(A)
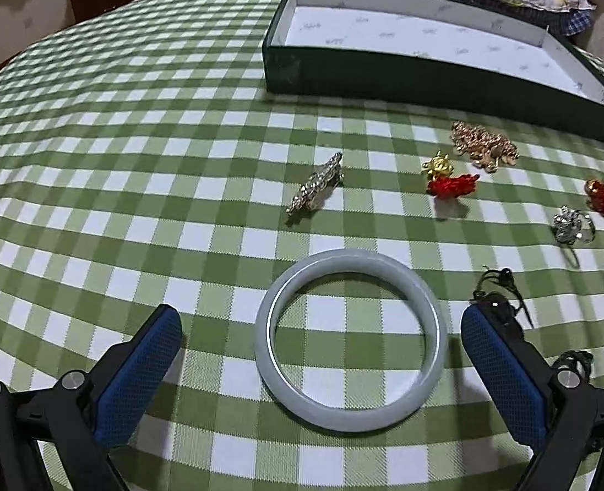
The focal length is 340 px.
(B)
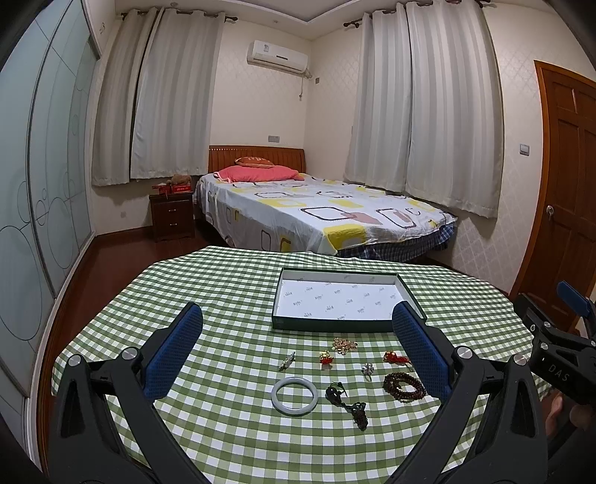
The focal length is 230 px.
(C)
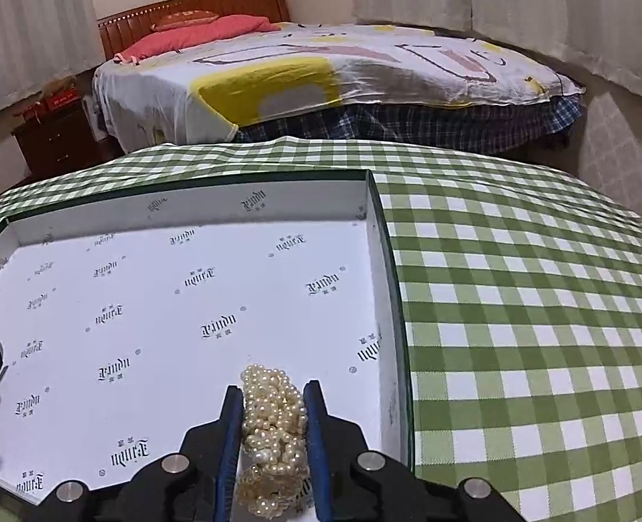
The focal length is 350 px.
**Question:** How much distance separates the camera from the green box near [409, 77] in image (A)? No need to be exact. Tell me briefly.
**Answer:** About 18 cm from the camera.

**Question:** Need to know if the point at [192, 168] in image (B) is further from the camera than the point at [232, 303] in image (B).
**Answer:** yes

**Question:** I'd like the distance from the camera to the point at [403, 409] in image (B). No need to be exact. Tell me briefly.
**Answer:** Roughly 25 cm.

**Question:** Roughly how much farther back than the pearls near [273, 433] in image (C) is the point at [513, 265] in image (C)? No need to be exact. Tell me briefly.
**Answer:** About 10 cm further away.

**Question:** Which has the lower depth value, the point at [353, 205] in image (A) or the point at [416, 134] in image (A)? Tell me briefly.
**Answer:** The nearer one is the point at [353, 205] in image (A).

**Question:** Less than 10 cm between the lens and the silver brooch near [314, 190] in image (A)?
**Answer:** no

